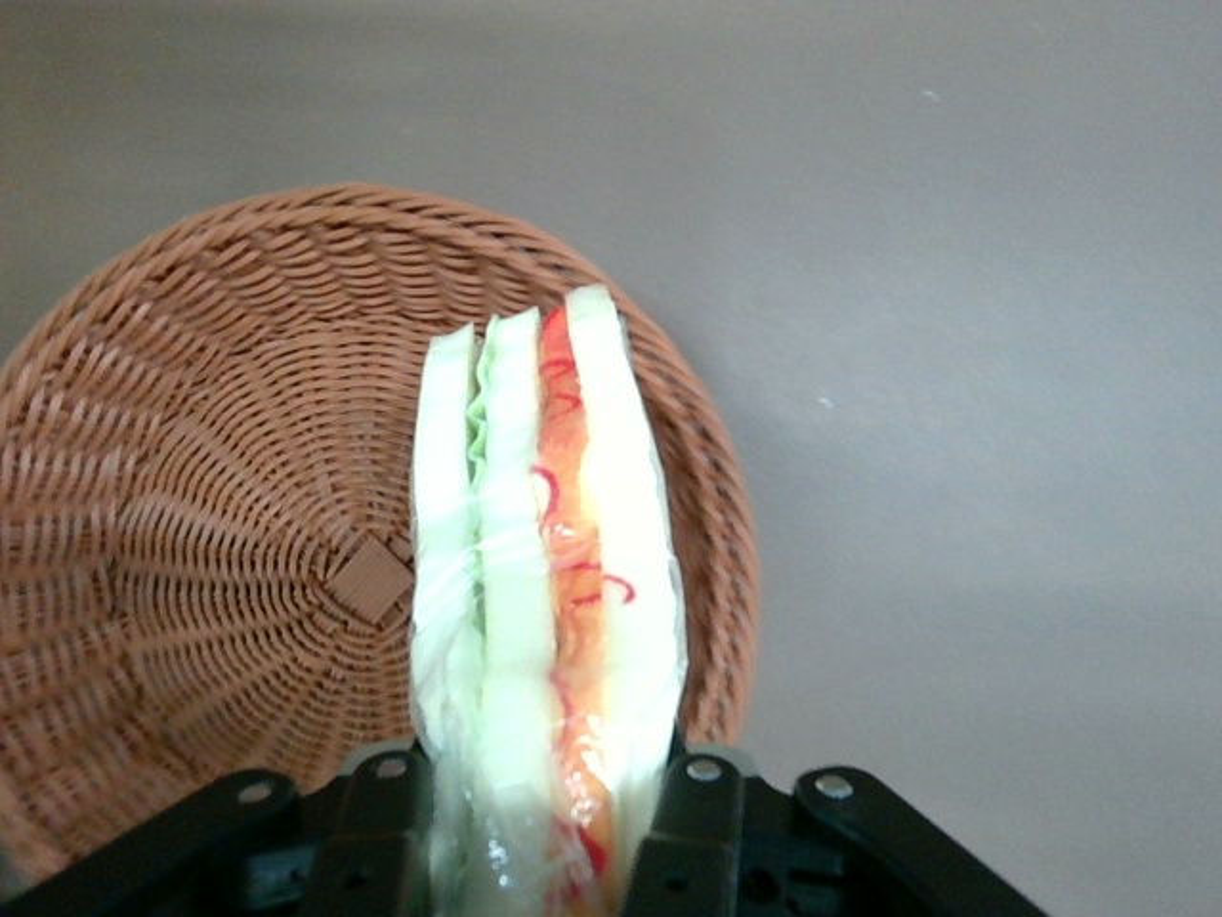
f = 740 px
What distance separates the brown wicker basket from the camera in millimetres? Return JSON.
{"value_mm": 300}

